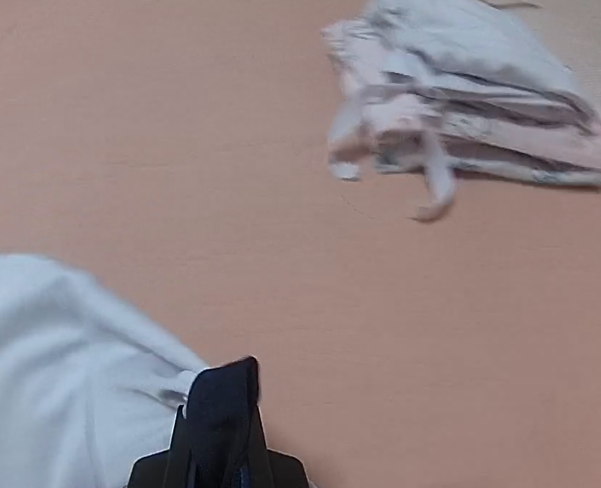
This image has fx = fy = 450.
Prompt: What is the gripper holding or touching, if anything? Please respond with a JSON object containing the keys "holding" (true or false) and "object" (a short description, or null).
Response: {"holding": true, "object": "white cloth with a dark navy section"}

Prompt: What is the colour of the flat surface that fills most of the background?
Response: Pinkish-orange

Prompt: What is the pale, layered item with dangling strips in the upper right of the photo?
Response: A folded pile of fabric

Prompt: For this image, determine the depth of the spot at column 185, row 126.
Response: approx. 318 mm

